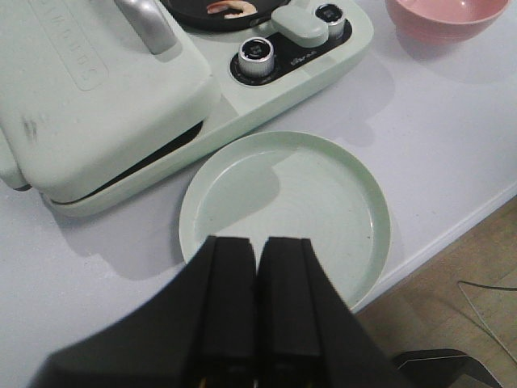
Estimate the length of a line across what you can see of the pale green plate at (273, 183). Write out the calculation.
Actual size ≈ 18.3 cm
Opposite edges: (191, 181), (389, 238)
Apparent size = √((389 − 191)² + (238 − 181)²) = 206 px
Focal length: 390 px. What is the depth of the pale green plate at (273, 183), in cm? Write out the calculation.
Depth = focal length × actual size ÷ apparent size = 390 × 18.3 ÷ 206 = 34.6 cm
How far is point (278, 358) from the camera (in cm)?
7.0
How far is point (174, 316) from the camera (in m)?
0.075
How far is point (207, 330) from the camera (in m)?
0.076
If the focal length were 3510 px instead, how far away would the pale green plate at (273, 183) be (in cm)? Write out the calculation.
Depth = focal length × actual size ÷ apparent size = 3510 × 18.3 ÷ 206 = 311.8 cm
